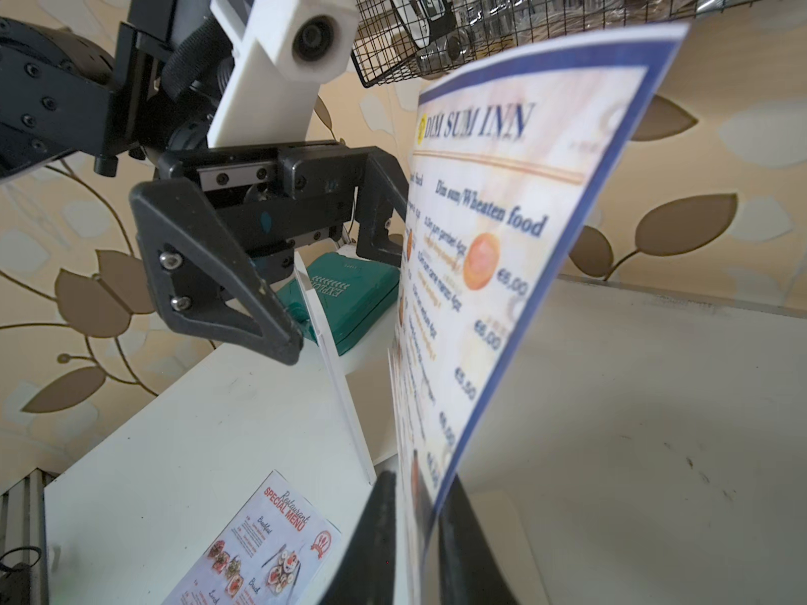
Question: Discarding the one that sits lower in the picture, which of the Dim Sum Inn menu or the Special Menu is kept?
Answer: the Dim Sum Inn menu

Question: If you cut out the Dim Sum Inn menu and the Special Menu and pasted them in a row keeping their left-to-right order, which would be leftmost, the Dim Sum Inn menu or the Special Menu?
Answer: the Special Menu

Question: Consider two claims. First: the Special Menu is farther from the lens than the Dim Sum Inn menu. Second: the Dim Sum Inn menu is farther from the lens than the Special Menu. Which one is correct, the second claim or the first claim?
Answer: the first claim

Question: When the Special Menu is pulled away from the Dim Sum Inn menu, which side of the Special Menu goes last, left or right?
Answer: right

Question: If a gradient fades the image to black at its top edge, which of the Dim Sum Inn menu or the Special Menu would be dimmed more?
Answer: the Dim Sum Inn menu

